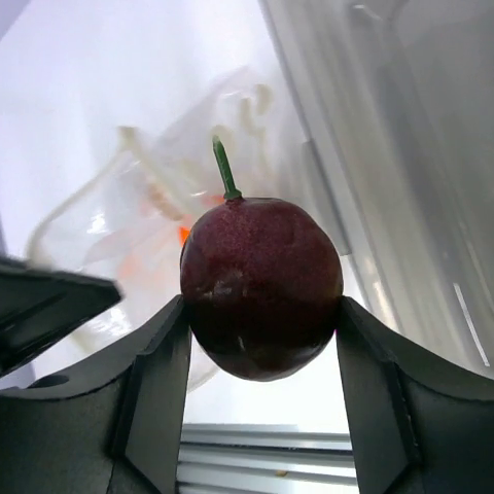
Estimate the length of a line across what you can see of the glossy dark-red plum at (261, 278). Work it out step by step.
Physical size ≈ 6.0 cm
Opposite edges: (234, 375), (283, 201)
Apparent size = √((283 − 234)² + (375 − 201)²) = 181 px
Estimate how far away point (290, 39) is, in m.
0.303
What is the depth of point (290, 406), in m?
0.443
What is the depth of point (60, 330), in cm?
25.0
